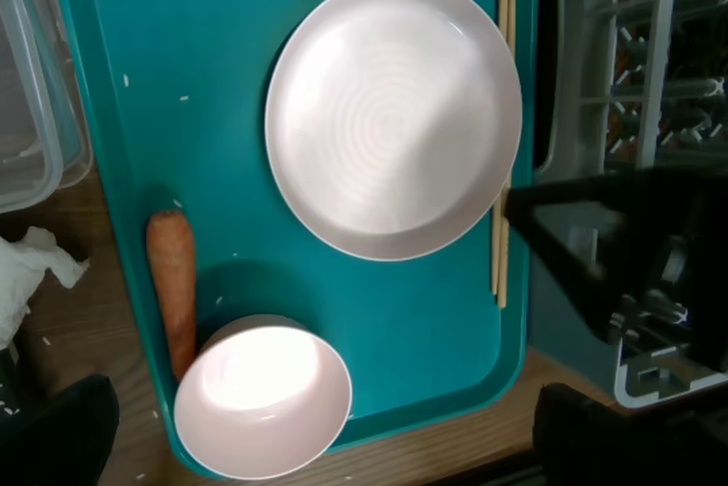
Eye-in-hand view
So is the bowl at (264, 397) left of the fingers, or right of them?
left
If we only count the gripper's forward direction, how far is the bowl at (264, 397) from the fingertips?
17.9 cm
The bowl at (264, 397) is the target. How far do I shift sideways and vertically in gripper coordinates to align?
left by 4.7 cm, down by 18.2 cm
